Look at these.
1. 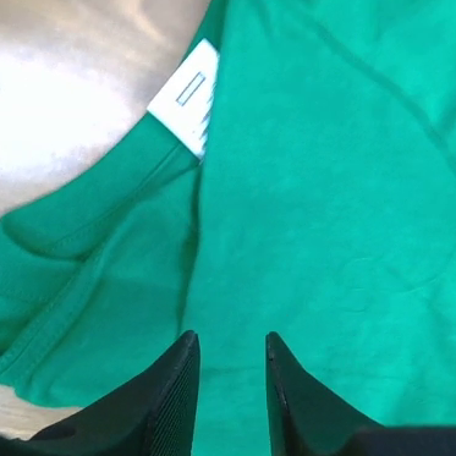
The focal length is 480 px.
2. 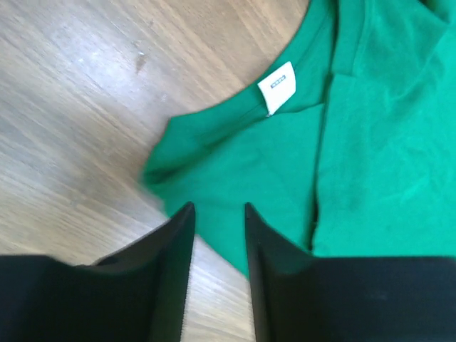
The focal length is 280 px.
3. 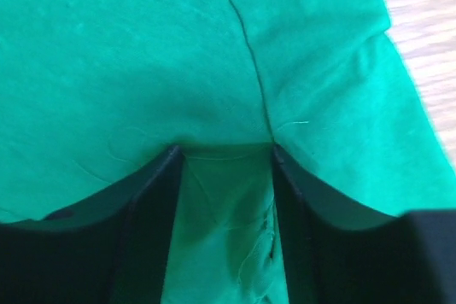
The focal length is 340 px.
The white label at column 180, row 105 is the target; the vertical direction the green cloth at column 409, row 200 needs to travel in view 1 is up.
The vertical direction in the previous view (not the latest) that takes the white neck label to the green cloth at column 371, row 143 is down.
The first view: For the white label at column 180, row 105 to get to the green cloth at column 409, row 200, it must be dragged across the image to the right.
